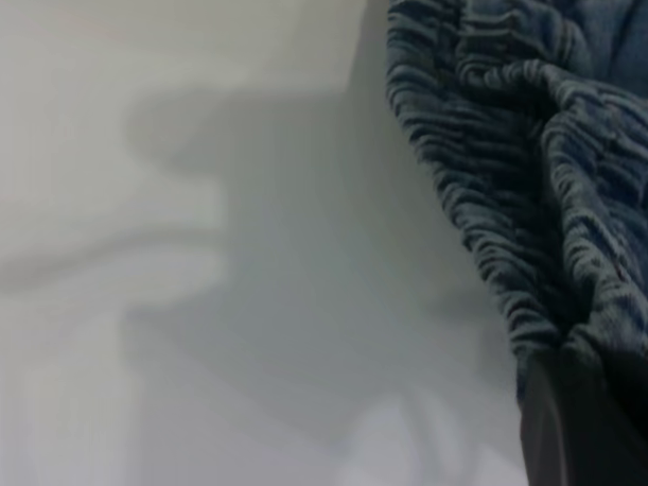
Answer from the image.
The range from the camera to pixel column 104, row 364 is twenty-two centimetres.
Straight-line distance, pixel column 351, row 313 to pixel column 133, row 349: seven centimetres.
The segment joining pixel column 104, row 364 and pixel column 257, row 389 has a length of five centimetres.
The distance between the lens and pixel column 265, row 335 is twenty-two centimetres.
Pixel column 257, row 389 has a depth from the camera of twenty-two centimetres.
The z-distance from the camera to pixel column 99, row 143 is twenty-two centimetres.
